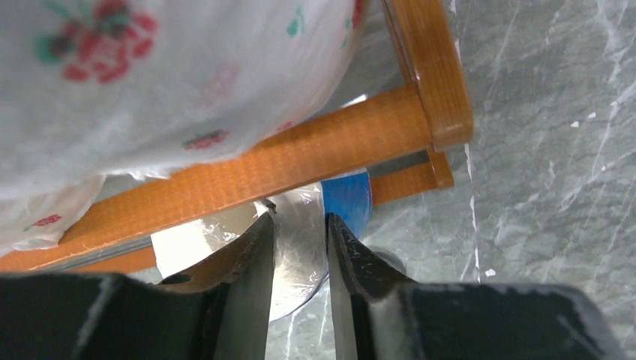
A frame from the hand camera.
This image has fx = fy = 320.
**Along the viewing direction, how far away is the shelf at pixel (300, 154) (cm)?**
10.9

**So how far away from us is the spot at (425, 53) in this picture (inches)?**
3.4

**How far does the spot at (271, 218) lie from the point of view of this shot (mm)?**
137

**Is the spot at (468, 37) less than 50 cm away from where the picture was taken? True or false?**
true

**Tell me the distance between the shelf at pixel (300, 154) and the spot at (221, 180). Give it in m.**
0.032

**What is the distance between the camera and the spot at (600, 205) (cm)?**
22.3

